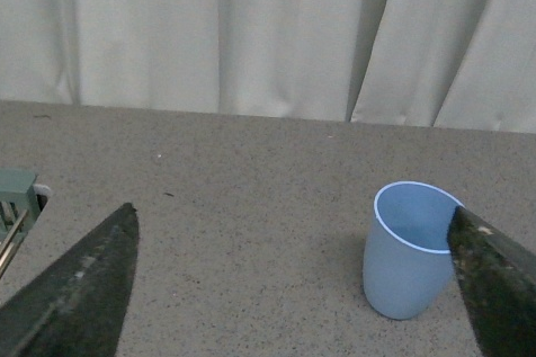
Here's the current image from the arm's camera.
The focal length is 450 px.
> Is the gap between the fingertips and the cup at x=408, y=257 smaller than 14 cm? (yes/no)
no
